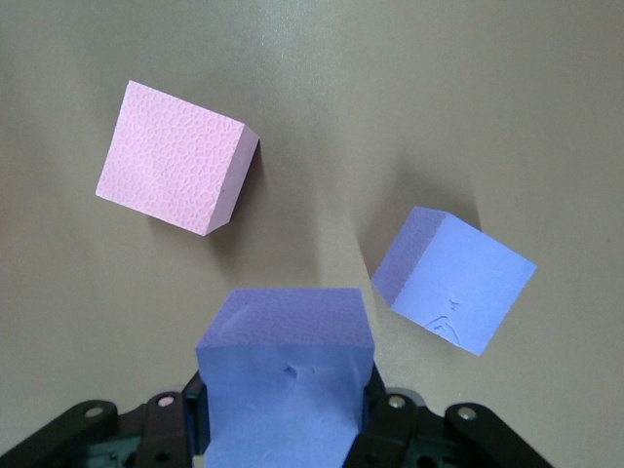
The purple block at <445, 275> from the pink block at <178, 158>, distance (mm)? Roughly is fine. -> 151
Determine the physical width of the purple block at <445, 275>. (Unit: mm) Roughly is fine. -> 78
